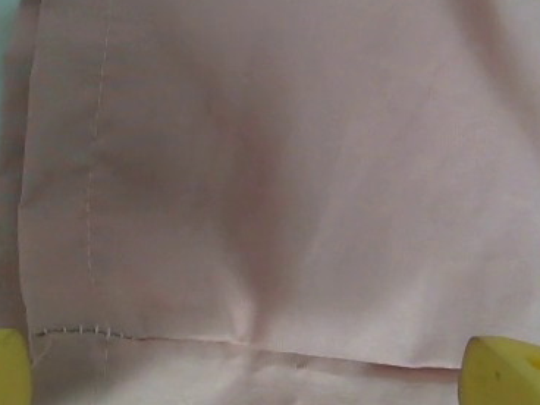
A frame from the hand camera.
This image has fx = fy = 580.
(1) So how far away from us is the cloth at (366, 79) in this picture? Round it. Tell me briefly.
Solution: Approximately 7 inches.
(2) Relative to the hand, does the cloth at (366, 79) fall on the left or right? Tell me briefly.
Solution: Looks like right.
